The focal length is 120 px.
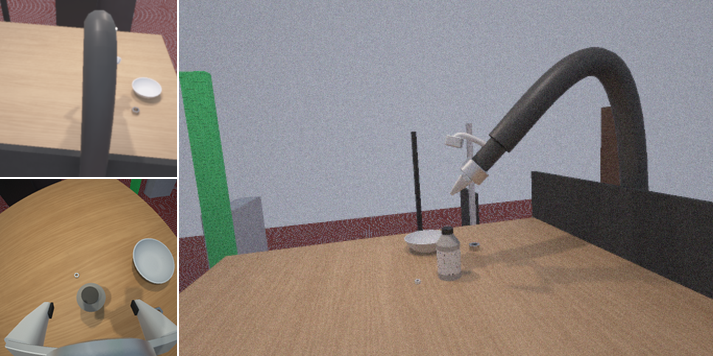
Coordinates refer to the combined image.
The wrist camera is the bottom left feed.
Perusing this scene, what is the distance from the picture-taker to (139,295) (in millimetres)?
303

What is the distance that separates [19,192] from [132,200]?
6.039 ft

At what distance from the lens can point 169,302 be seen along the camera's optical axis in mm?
286

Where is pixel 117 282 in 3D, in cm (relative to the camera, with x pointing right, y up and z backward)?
(8.2, -4.2, -32.0)

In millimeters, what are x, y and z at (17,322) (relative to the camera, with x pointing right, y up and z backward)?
(-226, -174, -294)

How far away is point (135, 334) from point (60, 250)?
1.119 feet

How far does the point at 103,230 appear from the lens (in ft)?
1.266

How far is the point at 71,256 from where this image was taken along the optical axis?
35.9 centimetres

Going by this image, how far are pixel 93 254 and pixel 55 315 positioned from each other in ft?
0.696

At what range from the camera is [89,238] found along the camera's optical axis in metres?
0.377

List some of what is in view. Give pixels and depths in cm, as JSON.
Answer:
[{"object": "bottle", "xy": [91, 297], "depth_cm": 19.0}, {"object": "bowl", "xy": [153, 260], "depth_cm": 33.1}]

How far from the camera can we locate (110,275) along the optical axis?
32.9cm

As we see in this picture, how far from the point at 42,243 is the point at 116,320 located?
34.6 centimetres

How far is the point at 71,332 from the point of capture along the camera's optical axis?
0.280m

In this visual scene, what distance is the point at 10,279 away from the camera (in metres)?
0.349
